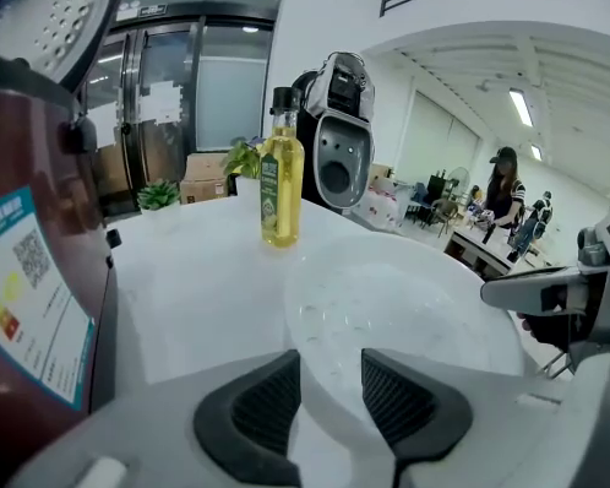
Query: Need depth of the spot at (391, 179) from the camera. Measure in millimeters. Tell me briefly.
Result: The range from the camera to the spot at (391, 179) is 2835 mm.
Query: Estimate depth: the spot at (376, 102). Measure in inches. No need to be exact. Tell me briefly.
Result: From where the picture was taken, the spot at (376, 102) is about 91 in away.
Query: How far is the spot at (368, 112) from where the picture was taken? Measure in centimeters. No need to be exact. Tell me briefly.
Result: From the lens, the spot at (368, 112) is about 83 cm away.
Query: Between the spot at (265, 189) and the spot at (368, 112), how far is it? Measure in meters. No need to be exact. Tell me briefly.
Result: The distance of the spot at (368, 112) from the spot at (265, 189) is about 0.93 m.
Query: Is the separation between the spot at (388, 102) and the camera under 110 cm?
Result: no
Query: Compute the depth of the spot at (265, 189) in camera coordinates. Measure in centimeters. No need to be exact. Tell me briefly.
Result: From the viewpoint of this photo, the spot at (265, 189) is 25 cm away.
